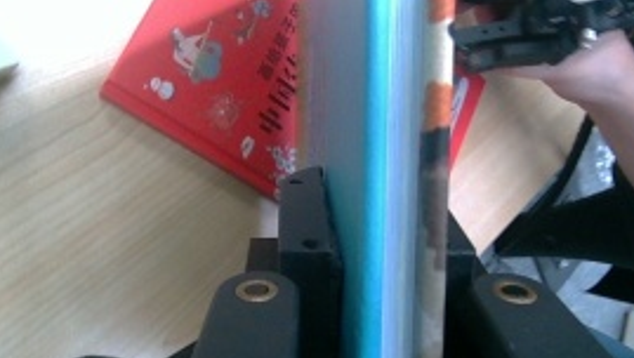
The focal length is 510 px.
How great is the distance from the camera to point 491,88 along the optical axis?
44.8cm

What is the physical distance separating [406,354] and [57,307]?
244 mm

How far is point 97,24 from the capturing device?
270 mm

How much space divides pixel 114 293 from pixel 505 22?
0.922ft

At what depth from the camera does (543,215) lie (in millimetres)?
532

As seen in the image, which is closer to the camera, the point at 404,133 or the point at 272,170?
the point at 404,133

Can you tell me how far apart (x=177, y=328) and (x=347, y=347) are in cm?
24.2

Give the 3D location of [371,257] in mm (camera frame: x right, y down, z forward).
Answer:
(7, 11, 70)

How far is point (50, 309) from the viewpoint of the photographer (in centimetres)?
25.7

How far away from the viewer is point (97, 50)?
270 millimetres

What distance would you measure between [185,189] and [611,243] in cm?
41.5

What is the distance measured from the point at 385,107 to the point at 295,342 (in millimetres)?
33

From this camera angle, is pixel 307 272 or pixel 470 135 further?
pixel 470 135

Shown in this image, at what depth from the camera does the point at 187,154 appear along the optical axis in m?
0.298

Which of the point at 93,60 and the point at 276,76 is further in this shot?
the point at 276,76

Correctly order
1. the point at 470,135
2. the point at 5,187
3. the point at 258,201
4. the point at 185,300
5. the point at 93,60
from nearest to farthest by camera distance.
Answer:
the point at 5,187, the point at 93,60, the point at 185,300, the point at 258,201, the point at 470,135

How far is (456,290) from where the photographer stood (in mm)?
80

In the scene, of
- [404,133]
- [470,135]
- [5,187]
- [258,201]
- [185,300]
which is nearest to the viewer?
[404,133]

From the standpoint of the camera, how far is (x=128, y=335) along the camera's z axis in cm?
27.9

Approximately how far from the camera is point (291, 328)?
6.7cm

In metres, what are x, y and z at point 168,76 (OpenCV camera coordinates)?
(-0.081, -0.056, 0.280)

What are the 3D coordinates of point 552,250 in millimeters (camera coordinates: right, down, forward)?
(246, 75, 537)
